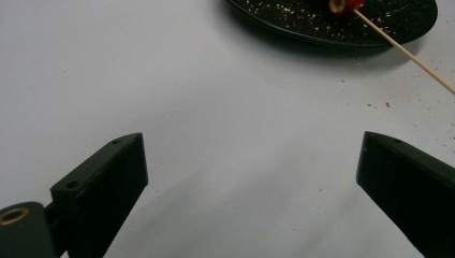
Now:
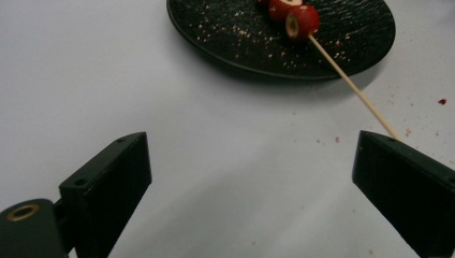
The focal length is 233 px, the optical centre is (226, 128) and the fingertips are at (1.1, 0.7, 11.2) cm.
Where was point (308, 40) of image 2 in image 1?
[353, 15]
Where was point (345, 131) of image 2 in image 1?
[394, 97]
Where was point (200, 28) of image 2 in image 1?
[248, 3]
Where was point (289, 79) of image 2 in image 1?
[339, 45]
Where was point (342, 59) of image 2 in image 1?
[388, 32]
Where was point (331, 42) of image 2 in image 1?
[372, 19]
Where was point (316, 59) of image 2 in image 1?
[361, 33]
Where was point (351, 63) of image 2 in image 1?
[397, 35]
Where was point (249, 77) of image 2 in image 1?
[295, 50]
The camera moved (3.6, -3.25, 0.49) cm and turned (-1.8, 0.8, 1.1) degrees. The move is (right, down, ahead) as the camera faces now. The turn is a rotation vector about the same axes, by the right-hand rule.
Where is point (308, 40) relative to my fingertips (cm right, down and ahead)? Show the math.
Same point in image 1: (353, 15)
Lens distortion: small
Corrected for the turn = (353, 15) rotated by (1.8, -0.8, -1.1) degrees = (349, 4)
Parallax in x = 349 − 308 = 41 px
Pixels from centre = 349 − 226 = 123 px
Depth = (focal length × move right − pixels from centre × move ahead) ÷ parallax = (233 × 3.6 − 123 × 0.49) ÷ 41 = (838.8 − 60.27) ÷ 41 = 778.53 ÷ 41 = 19.0 cm
Right of the camera = (x − centre x) × depth ÷ focal length = (308 − 226) × 19.0 ÷ 233 = 6.7 cm
Down from the camera = (y − centre y) × depth ÷ focal length = (40 − 128) × 19.0 ÷ 233 = -7.2 cm
Offset = (right, down, depth) − fingertips = (6.7, -7.2, 19.0) − (1.1, 0.7, 11.2) = (5.6, -7.9, 7.8) cm
Is that point where the fingertips would close? no
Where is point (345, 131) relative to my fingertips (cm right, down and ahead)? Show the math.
Same point in image 1: (394, 97)
Lens distortion: small
Corrected for the turn = (394, 97) rotated by (1.8, -0.8, -1.1) degrees = (389, 87)
Parallax in x = 389 − 345 = 44 px
Pixels from centre = 389 − 226 = 163 px
Depth = (focal length × move right − pixels from centre × move ahead) ÷ parallax = (233 × 3.6 − 163 × 0.49) ÷ 44 = (838.8 − 79.87) ÷ 44 = 758.93 ÷ 44 = 17.2 cm
Right of the camera = (x − centre x) × depth ÷ focal length = (345 − 226) × 17.2 ÷ 233 = 8.8 cm
Down from the camera = (y − centre y) × depth ÷ focal length = (131 − 128) × 17.2 ÷ 233 = 0.2 cm
Offset = (right, down, depth) − fingertips = (8.8, 0.2, 17.2) − (1.1, 0.7, 11.2) = (7.7, -0.5, 6.0) cm
Is that point where the fingertips would close? no
